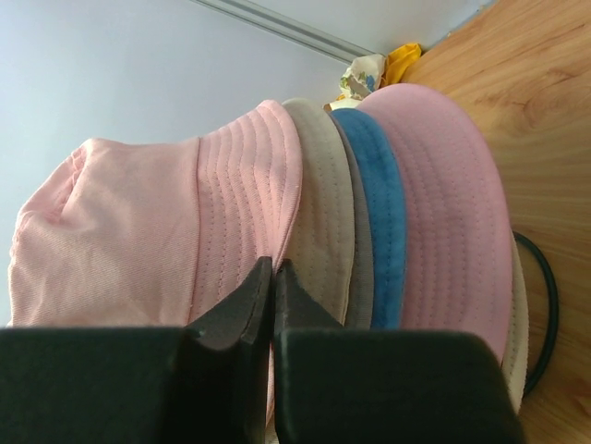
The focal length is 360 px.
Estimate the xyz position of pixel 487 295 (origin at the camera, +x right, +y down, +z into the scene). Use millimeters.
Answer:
(76, 29, 139)

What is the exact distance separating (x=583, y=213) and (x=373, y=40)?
0.575 meters

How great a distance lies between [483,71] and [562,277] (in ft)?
0.883

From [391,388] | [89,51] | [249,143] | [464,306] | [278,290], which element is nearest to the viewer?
[391,388]

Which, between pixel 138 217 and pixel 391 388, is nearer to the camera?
pixel 391 388

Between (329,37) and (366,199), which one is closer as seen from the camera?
(366,199)

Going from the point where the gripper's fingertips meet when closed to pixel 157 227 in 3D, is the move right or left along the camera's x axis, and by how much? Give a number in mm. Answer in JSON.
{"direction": "left", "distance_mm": 51}

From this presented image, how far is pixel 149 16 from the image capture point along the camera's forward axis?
70.8 centimetres

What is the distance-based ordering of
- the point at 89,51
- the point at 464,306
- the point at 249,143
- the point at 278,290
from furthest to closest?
the point at 89,51
the point at 249,143
the point at 464,306
the point at 278,290

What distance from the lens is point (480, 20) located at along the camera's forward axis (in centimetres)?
44.3

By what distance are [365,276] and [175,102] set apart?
0.701 metres

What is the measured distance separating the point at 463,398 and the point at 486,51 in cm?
47.9

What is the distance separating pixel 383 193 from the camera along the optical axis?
155 millimetres

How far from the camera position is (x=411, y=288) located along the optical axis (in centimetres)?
14.8

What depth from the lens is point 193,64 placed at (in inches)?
28.70

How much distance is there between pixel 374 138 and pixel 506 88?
0.261 metres

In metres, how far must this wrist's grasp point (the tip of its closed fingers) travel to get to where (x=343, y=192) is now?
0.041

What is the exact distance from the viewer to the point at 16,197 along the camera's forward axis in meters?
0.717

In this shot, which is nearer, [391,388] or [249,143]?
[391,388]

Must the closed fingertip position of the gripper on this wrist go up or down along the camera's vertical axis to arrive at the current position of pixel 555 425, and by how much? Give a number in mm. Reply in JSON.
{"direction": "down", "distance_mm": 96}

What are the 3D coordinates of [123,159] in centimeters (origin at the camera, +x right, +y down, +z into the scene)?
(-8.3, -2.9, 17.5)

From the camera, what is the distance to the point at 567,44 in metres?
0.287

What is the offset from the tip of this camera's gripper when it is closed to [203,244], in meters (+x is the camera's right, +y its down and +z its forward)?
(-0.031, -0.009, 0.001)

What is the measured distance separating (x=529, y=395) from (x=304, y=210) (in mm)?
196

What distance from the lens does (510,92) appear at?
13.35 inches

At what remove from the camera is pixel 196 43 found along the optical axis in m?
0.724

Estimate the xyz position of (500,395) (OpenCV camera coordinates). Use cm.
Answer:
(1.8, 1.5, 3.0)
